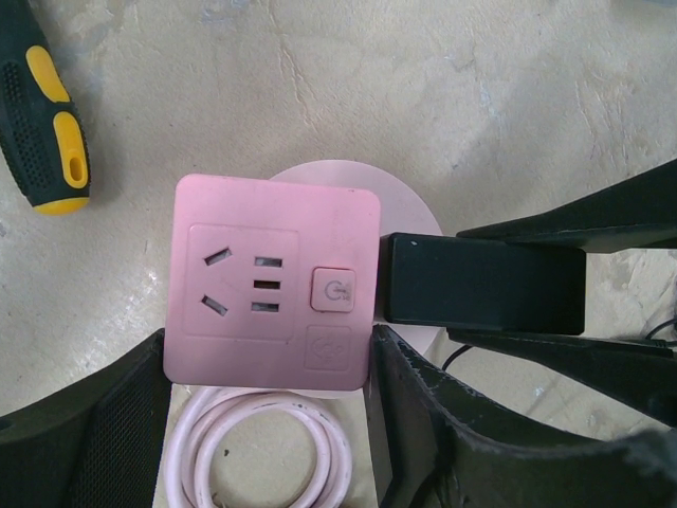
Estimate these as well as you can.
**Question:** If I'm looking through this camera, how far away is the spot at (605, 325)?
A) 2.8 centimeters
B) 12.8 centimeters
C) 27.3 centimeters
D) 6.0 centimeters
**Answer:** C

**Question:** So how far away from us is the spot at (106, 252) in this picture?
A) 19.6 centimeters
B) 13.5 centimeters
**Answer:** A

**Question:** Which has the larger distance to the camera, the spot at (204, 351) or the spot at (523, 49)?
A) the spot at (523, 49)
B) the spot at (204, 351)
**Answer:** A

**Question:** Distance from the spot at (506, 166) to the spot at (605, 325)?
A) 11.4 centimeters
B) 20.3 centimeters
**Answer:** A

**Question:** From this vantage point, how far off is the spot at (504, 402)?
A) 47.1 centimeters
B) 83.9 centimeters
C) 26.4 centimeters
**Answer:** C

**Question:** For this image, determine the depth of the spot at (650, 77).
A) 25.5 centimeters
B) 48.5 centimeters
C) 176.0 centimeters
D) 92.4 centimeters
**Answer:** A

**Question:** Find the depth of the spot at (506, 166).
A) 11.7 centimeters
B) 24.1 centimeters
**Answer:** B

